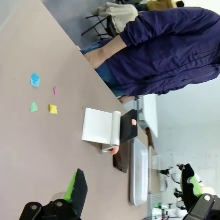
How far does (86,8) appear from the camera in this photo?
8.545 feet

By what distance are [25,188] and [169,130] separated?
3.646 metres

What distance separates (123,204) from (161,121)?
3.071 meters

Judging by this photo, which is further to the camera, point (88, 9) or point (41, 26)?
point (88, 9)

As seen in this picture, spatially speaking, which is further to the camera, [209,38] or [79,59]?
[209,38]

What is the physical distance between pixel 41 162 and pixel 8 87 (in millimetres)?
166

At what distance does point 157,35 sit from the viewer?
0.713 m

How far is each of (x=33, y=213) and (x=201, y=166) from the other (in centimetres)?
363.7

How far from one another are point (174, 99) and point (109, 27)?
1.624m

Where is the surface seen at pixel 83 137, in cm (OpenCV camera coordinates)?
(-7.5, 7.7, 49.3)

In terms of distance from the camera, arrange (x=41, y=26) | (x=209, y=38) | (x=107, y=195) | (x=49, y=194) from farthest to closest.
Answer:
(x=209, y=38), (x=107, y=195), (x=41, y=26), (x=49, y=194)

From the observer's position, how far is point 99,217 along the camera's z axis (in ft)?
1.624

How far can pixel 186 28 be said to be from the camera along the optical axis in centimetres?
66.9

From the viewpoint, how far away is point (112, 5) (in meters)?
2.448

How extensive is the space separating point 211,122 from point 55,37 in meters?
3.657

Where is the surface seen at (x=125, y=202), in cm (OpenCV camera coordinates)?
(6.4, 40.8, 69.9)

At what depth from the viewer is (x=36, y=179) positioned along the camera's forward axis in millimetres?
314

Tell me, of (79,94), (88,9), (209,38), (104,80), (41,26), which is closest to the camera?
(41,26)

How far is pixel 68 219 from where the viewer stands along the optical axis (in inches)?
2.96

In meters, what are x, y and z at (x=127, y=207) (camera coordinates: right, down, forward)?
(0.078, 0.448, 0.717)

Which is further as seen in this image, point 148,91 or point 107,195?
point 148,91

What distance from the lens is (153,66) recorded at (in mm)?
762

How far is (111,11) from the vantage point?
2.401m
